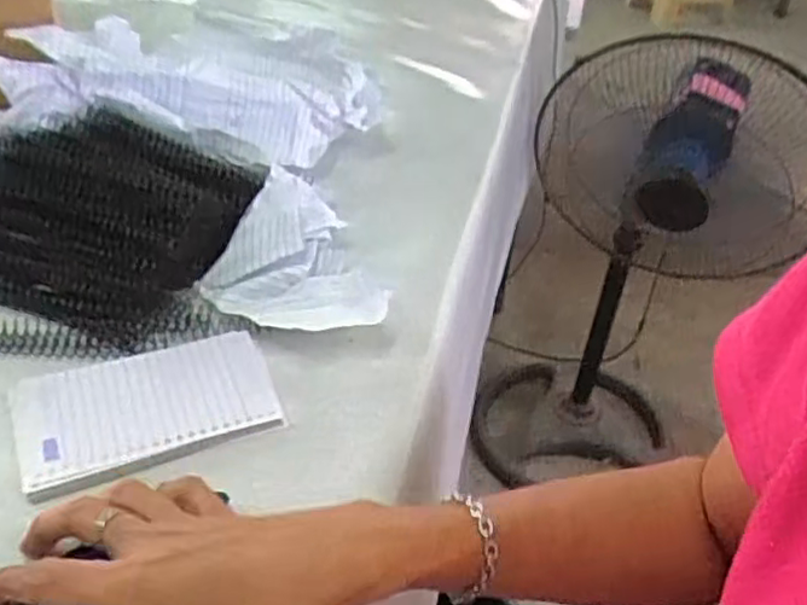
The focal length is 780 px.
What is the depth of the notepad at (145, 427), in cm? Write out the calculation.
Endpoints: (15, 448), (267, 365)
True size ≈ 15.1 cm
Apparent size = √((267 − 15)² + (448 − 365)²) = 265 px
Depth = focal length × true size / apparent size = 780 × 15.1 / 265 = 44.4 cm
